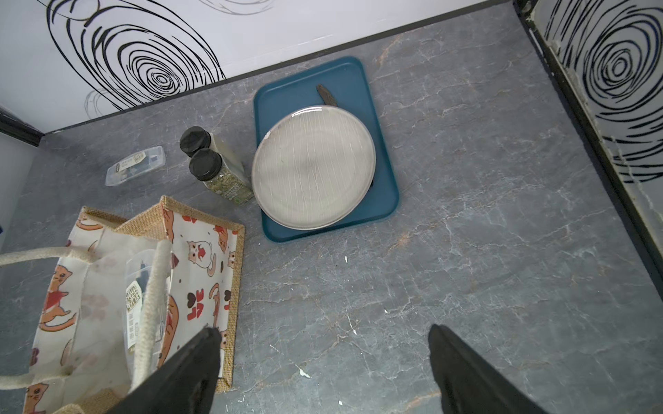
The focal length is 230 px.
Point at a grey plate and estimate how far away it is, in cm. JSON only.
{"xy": [314, 160], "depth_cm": 38.7}
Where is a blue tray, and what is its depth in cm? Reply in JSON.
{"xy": [291, 94], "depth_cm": 45.1}
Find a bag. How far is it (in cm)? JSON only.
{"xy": [77, 370], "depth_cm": 26.2}
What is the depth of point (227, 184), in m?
0.34
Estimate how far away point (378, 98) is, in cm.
40.8
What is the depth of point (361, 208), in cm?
35.3
